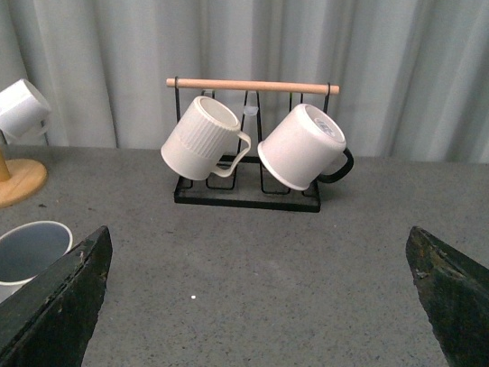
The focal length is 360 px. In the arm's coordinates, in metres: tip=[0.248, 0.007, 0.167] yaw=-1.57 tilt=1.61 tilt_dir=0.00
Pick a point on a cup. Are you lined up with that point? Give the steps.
Cup: pixel (26, 252)
Going straight down, the gripper lands: below the image
Error right in the image ≈ -0.222 m
Error up in the image ≈ 0.207 m
Image right, in the arm's axes = (cos(yaw), sin(yaw)) = (cos(-1.57), sin(-1.57)) = (0.001, -1.000)
Image up, in the arm's axes = (-sin(yaw), cos(yaw)) = (1.000, 0.001)
Move = error right × image right + error up × image up = -0.222 × (0.001, -1.000) + 0.207 × (1.000, 0.001) = (0.207, 0.222) m
New position = tip + move = (0.248, 0.007) + (0.207, 0.222) = (0.455, 0.229) m
Distance to move = √(0.207² + 0.222²) = 0.304 m
Lined up (within 0.02 m)? 0.304 ≥ 0.02, so no
